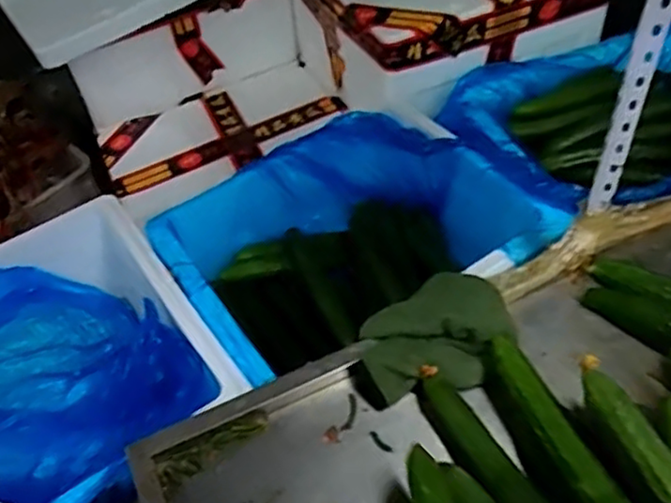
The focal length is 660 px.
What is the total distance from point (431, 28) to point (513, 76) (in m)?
0.16

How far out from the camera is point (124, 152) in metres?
1.29

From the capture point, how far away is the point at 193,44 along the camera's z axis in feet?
4.25

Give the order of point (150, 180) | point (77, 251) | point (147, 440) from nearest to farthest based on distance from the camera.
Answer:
1. point (147, 440)
2. point (77, 251)
3. point (150, 180)

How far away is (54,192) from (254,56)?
0.73 metres

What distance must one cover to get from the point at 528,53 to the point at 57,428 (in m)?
0.94

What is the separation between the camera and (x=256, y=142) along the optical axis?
1.27 metres

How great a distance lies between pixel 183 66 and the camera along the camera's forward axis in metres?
1.33

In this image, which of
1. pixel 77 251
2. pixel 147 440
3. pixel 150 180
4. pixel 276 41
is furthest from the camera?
pixel 276 41

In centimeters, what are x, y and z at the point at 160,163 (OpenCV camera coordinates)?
(-33.3, -16.7, 125.8)

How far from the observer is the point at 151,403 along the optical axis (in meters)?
0.86

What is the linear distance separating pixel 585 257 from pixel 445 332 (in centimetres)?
19.0

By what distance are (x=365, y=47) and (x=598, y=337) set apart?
2.097 ft

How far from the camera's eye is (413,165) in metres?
1.02

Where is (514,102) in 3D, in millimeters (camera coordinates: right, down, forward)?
(283, -235, 1044)

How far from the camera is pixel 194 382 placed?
0.72m

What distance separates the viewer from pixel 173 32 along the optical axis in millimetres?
1247

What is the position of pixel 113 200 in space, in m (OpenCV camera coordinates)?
(-0.333, -0.076, 0.990)

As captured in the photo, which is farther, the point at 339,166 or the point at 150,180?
the point at 150,180

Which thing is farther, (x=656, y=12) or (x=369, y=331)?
(x=369, y=331)

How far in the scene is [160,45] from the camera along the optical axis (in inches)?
49.39

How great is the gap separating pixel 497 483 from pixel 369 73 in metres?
0.81

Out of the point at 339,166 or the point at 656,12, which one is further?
the point at 339,166
